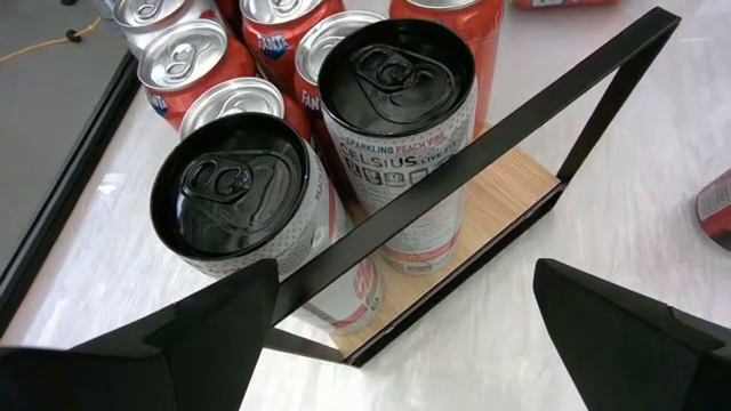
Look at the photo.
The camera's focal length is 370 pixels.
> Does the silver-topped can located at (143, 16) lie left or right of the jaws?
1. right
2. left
2.
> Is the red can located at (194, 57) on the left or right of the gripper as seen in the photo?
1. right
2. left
2.
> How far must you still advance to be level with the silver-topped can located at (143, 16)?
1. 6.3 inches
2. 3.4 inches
1.
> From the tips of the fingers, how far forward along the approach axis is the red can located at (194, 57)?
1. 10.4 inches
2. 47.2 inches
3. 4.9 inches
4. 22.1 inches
3.
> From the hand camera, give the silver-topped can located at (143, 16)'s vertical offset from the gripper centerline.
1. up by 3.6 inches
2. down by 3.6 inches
1.
